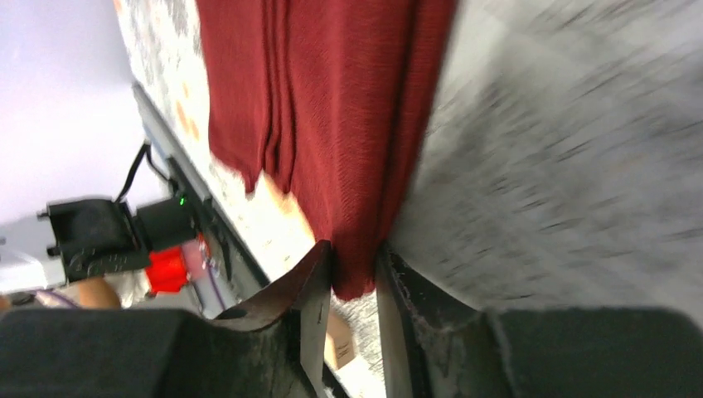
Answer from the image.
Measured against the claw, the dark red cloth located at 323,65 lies left.
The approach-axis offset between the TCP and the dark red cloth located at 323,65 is 1.6 inches.
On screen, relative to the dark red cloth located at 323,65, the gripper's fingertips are lower.
